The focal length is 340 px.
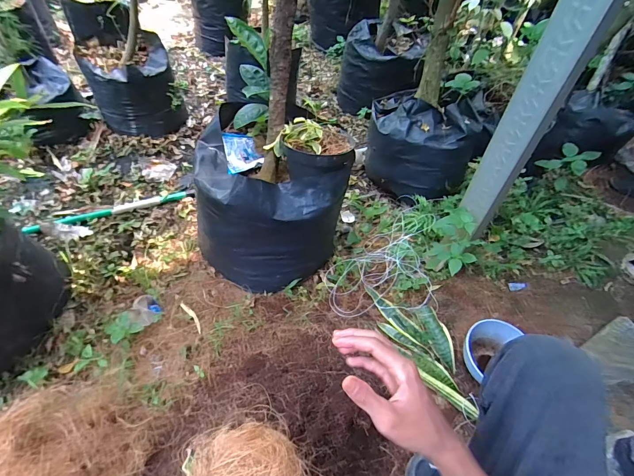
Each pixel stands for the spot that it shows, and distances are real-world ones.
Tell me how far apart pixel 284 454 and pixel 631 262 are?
1.138 metres

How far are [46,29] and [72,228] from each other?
1.167 m

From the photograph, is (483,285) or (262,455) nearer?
(262,455)

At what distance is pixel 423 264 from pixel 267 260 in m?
0.429

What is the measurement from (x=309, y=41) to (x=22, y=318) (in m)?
1.889

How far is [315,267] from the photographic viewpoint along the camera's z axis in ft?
2.725

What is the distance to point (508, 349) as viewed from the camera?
397 mm

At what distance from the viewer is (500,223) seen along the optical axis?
1.069 meters

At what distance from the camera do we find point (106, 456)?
51.1 centimetres

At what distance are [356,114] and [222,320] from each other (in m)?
1.012

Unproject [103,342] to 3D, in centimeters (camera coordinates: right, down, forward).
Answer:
(-43.6, 21.4, 68.7)

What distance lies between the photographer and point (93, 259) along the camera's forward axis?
2.723 feet

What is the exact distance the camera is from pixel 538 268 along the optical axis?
3.090 ft

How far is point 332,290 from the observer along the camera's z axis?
0.816 metres

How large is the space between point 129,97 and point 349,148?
2.700 feet

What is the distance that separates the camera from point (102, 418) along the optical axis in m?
0.543

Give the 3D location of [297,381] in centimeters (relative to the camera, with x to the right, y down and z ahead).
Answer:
(-3.6, 26.5, 62.0)

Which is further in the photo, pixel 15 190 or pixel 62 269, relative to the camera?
pixel 15 190

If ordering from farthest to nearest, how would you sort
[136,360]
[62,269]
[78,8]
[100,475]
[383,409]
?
[78,8], [62,269], [136,360], [100,475], [383,409]

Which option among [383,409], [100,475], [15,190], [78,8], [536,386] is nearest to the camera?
[383,409]

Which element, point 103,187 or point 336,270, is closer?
point 336,270

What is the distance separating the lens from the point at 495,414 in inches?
14.52

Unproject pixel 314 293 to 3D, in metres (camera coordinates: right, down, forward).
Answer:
(-0.007, 0.135, 0.821)
